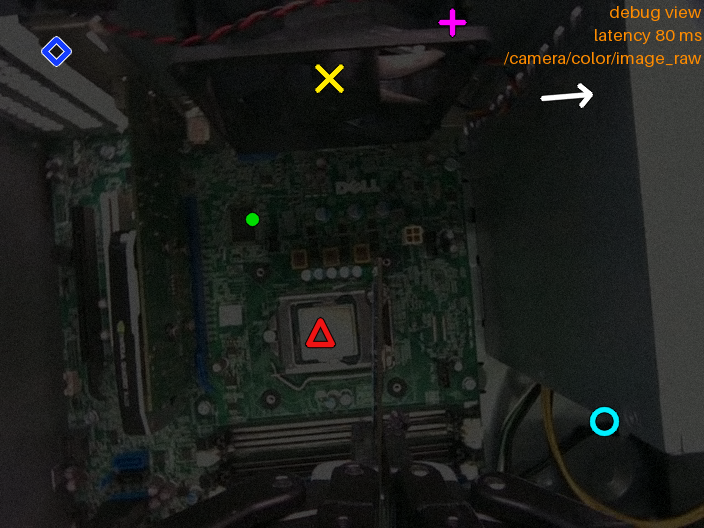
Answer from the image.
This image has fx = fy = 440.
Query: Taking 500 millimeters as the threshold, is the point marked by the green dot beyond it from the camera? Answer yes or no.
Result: No.
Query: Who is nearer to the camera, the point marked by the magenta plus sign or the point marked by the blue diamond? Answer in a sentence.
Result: In the comparison between the point marked by the magenta plus sign and the point marked by the blue diamond, the closer to the camera is the point marked by the magenta plus sign.
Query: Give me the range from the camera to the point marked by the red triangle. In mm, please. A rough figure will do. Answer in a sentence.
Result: The camera is separated from the point marked by the red triangle by 252 millimeters.
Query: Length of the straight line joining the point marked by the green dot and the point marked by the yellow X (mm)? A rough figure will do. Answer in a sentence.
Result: Going straight from the point marked by the green dot to the point marked by the yellow X covers 125 millimeters.
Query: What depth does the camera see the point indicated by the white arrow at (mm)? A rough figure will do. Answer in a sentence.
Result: The point indicated by the white arrow is at a depth of 141 millimeters.
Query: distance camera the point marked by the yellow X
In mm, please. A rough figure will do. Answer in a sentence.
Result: The camera's distance to the point marked by the yellow X comes out to 146 millimeters.
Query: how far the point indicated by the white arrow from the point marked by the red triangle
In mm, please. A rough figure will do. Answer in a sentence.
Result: distance from the point indicated by the white arrow to the point marked by the red triangle is roughly 174 millimeters
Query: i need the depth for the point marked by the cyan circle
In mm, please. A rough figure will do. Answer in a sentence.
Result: Looking through the camera, the point marked by the cyan circle is about 271 millimeters away.
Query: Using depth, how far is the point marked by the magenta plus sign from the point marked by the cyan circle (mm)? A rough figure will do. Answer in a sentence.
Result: As the crow flies, the point marked by the magenta plus sign to the point marked by the cyan circle is 258 millimeters.
